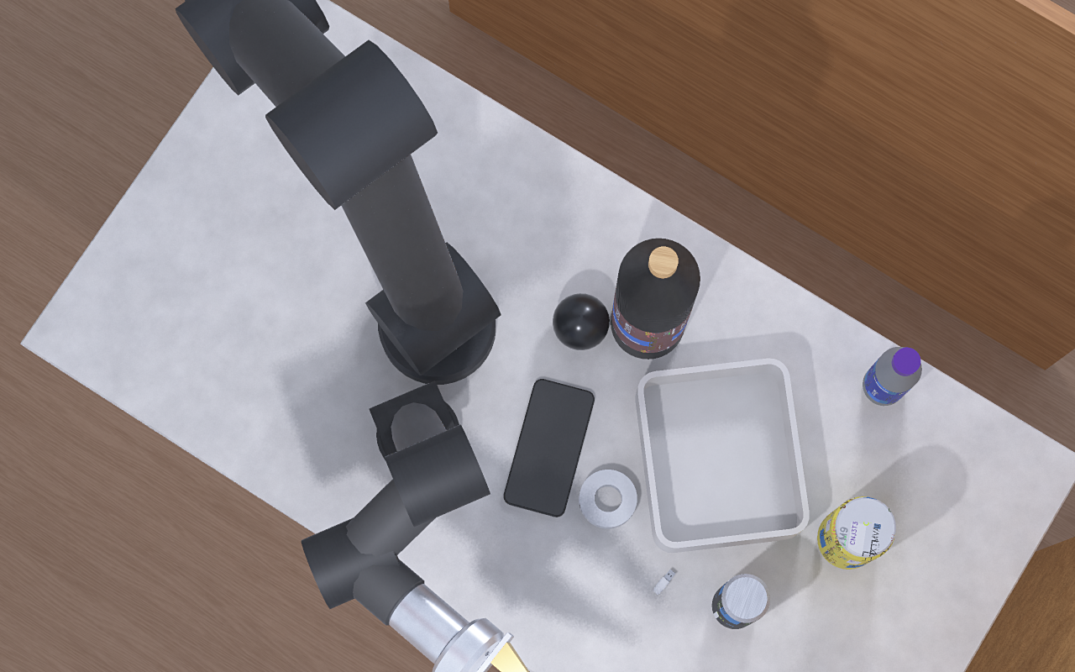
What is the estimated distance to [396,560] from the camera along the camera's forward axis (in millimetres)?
1922

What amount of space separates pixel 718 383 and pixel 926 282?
0.955m

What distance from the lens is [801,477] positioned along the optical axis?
2246mm

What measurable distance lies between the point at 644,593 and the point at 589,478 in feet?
0.481

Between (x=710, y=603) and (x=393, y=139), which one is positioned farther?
(x=710, y=603)

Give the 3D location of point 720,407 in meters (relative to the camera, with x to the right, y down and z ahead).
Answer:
(0.214, 0.084, 2.319)

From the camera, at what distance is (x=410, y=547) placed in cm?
229.0

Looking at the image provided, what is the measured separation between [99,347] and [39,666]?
0.984 meters

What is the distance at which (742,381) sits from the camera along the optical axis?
2.325 meters

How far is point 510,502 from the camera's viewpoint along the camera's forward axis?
7.518 ft

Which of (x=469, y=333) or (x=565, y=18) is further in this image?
(x=565, y=18)

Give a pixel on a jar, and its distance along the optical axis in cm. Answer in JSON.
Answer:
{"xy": [857, 532], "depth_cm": 215.1}

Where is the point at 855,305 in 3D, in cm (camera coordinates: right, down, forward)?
(52.2, -5.0, 324.9)

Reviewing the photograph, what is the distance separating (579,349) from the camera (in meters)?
2.303

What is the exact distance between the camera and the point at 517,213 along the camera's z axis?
2.369 metres

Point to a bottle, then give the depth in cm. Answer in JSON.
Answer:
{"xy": [892, 375], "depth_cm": 220.2}

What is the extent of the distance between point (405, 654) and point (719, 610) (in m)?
1.047

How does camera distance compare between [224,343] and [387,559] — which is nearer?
[387,559]

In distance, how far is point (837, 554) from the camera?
86.66 inches
